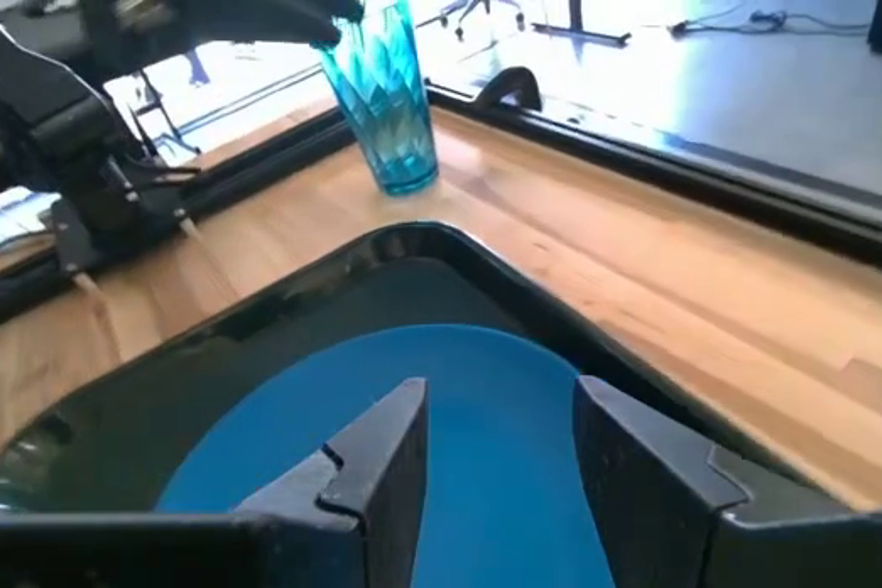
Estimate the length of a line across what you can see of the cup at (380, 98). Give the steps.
Physical size ≈ 7.5 cm
Endpoints: (340, 106), (425, 90)
Apparent size = √((425 - 340)² + (106 - 90)²) = 86 px
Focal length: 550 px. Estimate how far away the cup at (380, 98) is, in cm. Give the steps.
Depth = focal length · physical size / apparent size = 550 · 7.5 / 86 = 48.0 cm
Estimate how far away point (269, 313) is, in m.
0.410
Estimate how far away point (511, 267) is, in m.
0.370
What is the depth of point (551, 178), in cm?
48.3
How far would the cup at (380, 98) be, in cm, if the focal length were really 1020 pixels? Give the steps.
Depth = focal length · physical size / apparent size = 1020 · 7.5 / 86 = 89.0 cm
